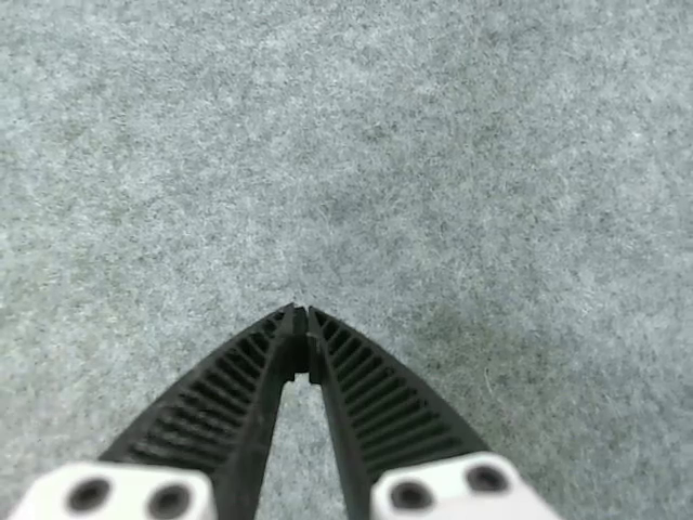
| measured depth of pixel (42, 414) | 16 cm |
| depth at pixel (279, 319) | 13 cm |
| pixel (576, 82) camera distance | 17 cm |
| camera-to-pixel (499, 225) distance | 17 cm |
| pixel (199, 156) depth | 17 cm |
